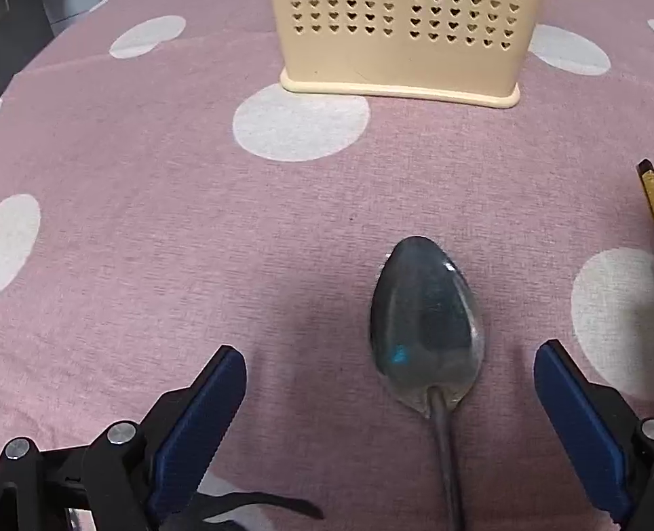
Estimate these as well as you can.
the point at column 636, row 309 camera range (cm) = 13
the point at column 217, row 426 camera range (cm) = 10
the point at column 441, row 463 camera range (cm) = 12
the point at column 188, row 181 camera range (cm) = 19
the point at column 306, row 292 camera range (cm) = 15
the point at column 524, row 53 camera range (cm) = 17
